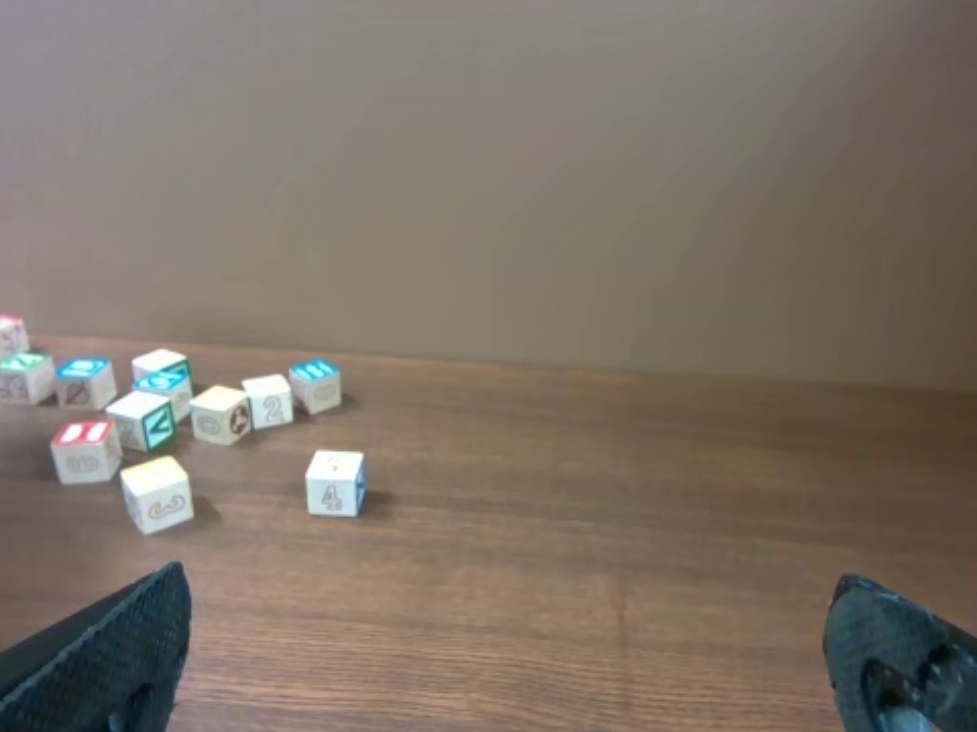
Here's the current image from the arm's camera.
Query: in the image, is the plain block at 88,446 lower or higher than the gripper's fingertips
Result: higher
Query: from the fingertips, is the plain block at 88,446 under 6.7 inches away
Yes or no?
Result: no
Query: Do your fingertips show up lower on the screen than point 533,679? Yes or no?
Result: no
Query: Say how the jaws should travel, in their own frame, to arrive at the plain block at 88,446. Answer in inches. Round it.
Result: left 11 inches, down 6 inches, forward 11 inches
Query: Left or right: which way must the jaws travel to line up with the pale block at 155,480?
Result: left
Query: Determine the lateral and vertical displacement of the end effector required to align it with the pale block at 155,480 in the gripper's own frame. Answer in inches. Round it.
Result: left 8 inches, down 6 inches
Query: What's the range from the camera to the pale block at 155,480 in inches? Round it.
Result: 15 inches
